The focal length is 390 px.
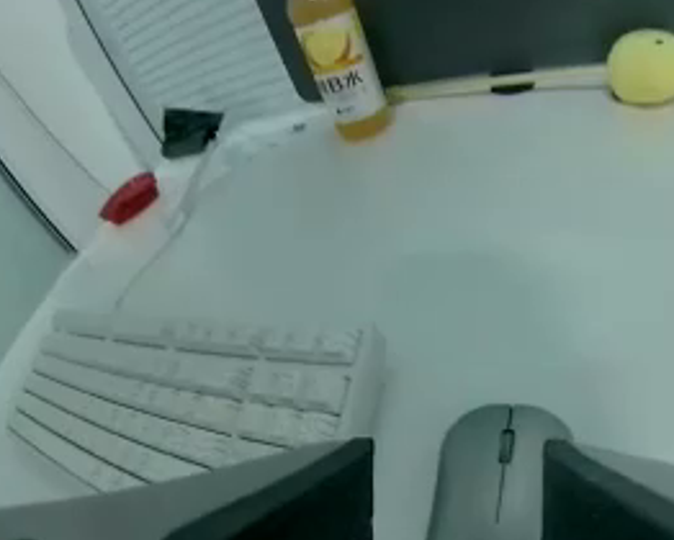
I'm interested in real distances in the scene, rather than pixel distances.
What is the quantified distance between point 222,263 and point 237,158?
0.728ft

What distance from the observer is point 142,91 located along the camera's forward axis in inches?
26.99

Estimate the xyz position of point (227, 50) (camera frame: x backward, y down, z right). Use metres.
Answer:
(-0.555, -0.322, -0.178)

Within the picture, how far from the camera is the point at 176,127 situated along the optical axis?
63.9 centimetres

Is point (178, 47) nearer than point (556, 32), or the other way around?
point (556, 32)

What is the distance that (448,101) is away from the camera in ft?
1.45

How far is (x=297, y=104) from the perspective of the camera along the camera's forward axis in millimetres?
576

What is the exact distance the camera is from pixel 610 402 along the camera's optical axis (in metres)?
0.16

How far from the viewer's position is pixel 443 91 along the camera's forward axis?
0.45 m

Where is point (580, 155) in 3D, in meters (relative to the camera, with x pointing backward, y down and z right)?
(-0.292, -0.105, 0.211)

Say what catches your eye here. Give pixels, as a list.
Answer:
- grey mouse (495, 538)

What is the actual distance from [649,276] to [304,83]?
0.50 meters

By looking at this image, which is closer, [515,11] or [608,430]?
[608,430]

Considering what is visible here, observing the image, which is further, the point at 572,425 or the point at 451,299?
the point at 451,299

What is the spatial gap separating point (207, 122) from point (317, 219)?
14.79 inches

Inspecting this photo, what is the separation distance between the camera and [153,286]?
1.390 ft

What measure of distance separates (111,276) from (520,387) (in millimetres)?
482

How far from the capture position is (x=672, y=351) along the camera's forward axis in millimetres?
161
